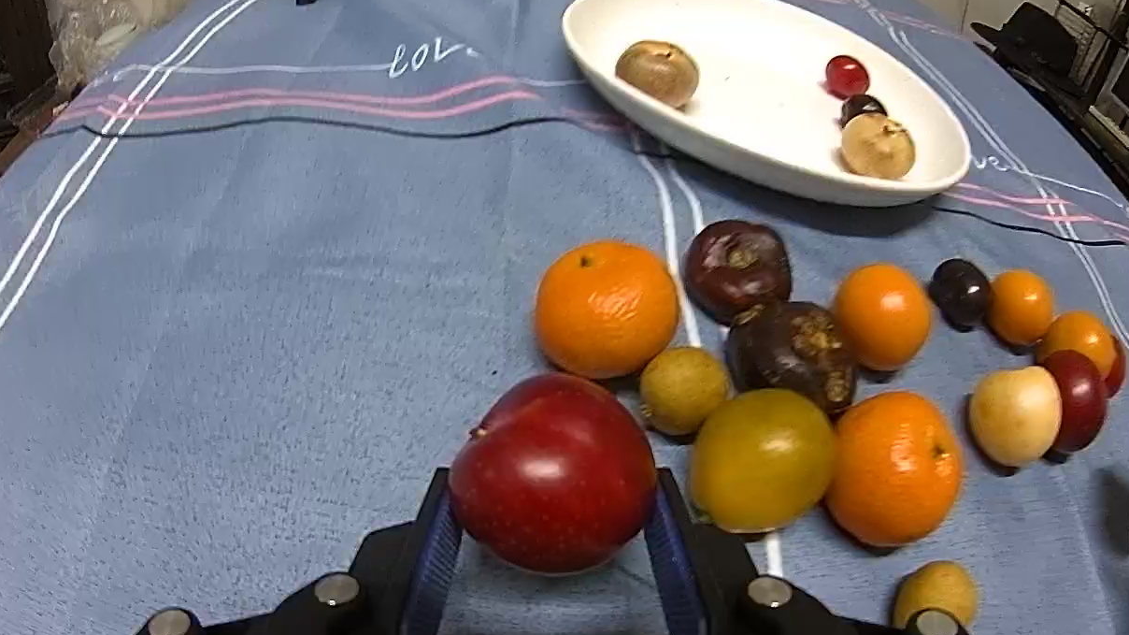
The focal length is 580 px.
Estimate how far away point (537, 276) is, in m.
0.208
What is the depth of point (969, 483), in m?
0.163
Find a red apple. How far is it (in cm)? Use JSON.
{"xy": [552, 472], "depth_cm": 9.6}
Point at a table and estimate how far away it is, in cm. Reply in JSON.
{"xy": [176, 351], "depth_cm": 17.5}
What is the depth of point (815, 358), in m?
0.164
